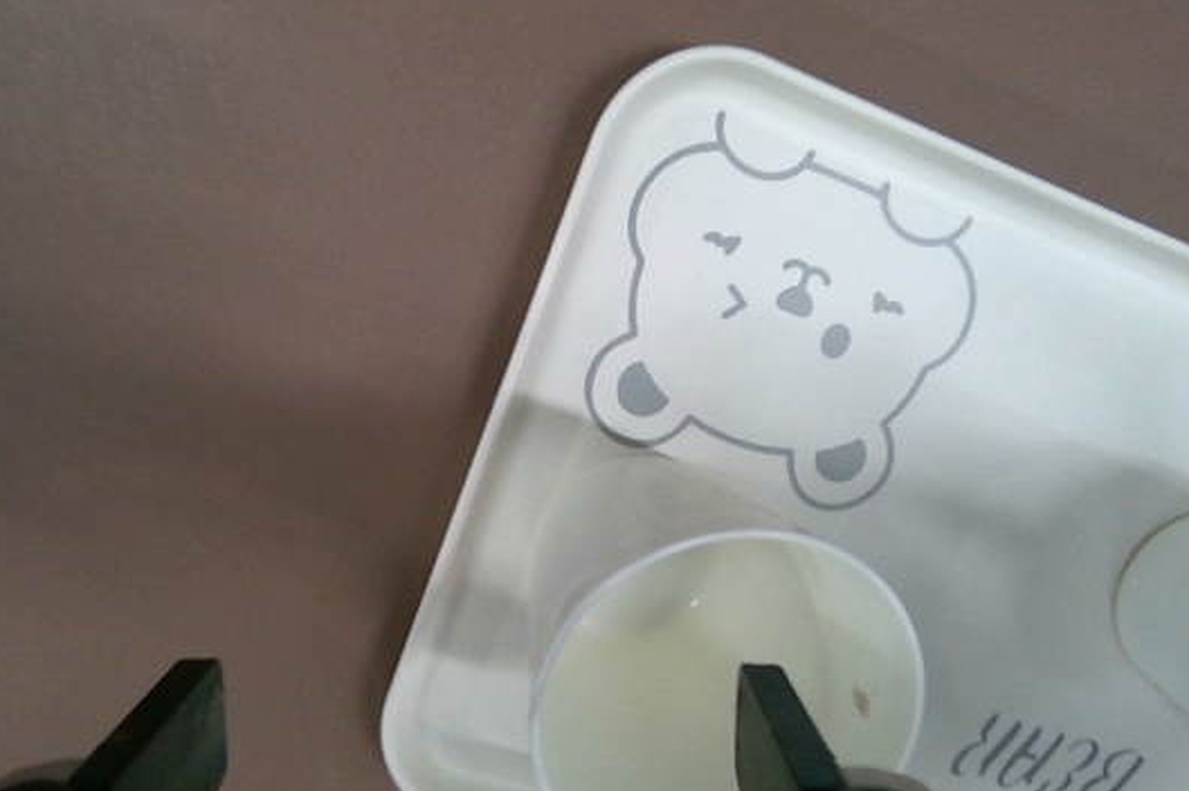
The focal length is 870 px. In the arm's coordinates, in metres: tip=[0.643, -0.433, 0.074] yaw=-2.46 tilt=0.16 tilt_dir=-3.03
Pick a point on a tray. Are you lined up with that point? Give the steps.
Tray: at (1068, 353)
Where the gripper would land: (461, 569)
Error right in the image ≈ 0.176 m
Error up in the image ≈ 0.052 m
Image right, in the arm's axes = (cos(yaw), sin(yaw)) = (cos(-2.46), sin(-2.46)) = (-0.777, -0.630)
Image up, in the arm's axes = (-sin(yaw), cos(yaw)) = (0.630, -0.777)
Move = error right * image right + error up * image up = 0.176 * (-0.777, -0.630) + 0.052 * (0.630, -0.777) = (-0.104, -0.151) m
New position = tip + move = (0.643, -0.433) + (-0.104, -0.151) = (0.539, -0.584) m
Distance to move = sqrt((-0.104)^2 + (-0.151)^2) = 0.183 m
Lined up (within 0.02 m)? 0.183 >= 0.02, so no
